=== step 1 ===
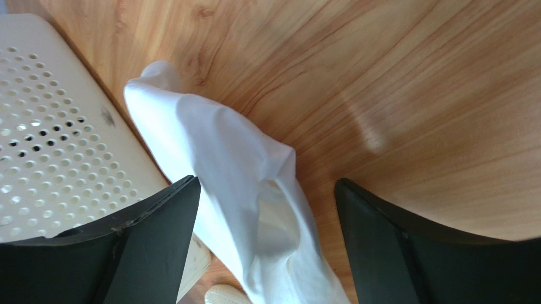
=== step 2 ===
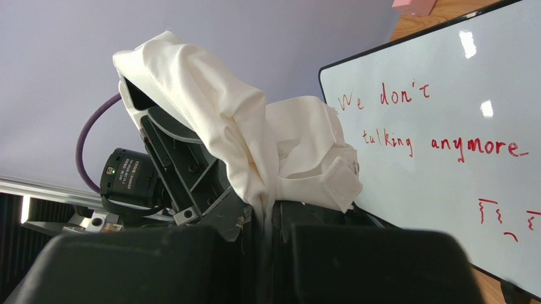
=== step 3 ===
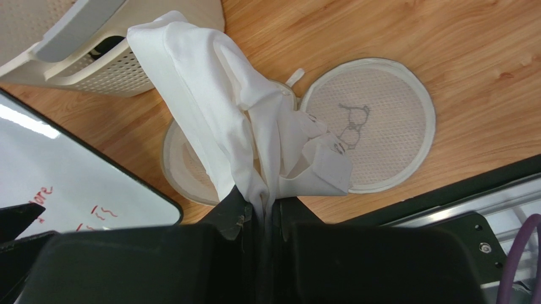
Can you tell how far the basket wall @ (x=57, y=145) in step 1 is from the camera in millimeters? approx. 230 mm
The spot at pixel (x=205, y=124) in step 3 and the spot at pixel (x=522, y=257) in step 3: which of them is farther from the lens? the spot at pixel (x=522, y=257) in step 3
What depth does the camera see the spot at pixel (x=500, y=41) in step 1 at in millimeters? approx. 86 mm
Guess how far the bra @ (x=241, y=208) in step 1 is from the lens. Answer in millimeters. approx. 136 mm
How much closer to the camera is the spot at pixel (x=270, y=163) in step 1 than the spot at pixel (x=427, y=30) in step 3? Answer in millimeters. 171 mm
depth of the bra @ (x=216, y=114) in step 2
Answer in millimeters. approx. 106 mm
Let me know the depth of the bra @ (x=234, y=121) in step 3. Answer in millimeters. approx. 103 mm
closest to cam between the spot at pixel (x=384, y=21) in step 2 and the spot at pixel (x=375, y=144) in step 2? the spot at pixel (x=375, y=144) in step 2
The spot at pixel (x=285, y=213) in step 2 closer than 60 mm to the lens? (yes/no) no
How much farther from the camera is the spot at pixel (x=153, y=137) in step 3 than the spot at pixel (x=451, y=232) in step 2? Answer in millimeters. 95 mm
